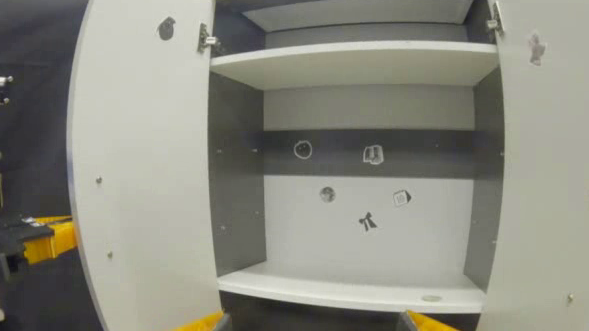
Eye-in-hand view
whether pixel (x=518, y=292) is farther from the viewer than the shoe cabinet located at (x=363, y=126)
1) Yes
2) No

2)

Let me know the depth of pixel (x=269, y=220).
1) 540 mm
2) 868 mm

2)

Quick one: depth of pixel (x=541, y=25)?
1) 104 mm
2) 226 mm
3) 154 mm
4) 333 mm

2)

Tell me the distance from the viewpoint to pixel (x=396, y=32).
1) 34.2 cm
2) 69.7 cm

2)

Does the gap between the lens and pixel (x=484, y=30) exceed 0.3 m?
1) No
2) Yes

2)

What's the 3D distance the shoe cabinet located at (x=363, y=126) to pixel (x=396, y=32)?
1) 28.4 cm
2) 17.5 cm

1)

